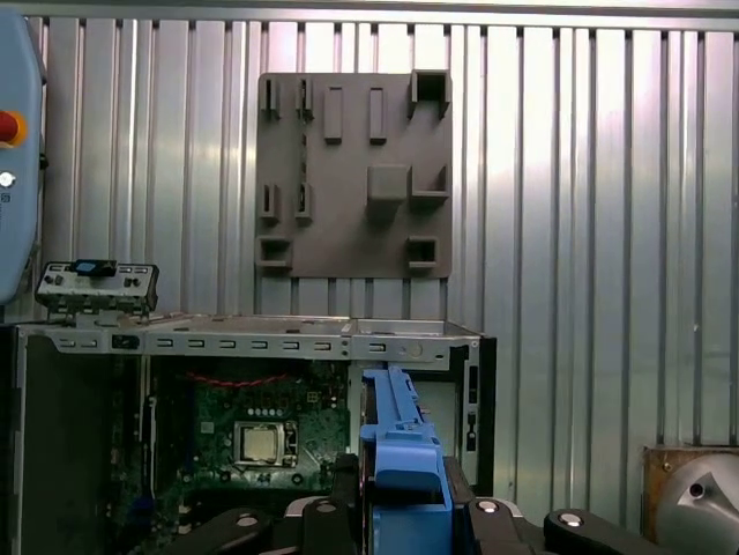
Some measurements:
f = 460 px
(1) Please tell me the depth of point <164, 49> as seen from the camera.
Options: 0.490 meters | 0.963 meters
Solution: 0.490 meters
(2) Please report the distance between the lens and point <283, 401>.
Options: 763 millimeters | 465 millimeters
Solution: 465 millimeters
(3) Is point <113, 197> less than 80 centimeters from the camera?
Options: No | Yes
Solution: Yes
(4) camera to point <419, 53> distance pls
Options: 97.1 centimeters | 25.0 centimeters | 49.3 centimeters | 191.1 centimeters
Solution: 49.3 centimeters
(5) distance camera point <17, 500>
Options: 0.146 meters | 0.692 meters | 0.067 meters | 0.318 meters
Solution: 0.318 meters
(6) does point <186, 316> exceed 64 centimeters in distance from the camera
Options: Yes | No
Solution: No
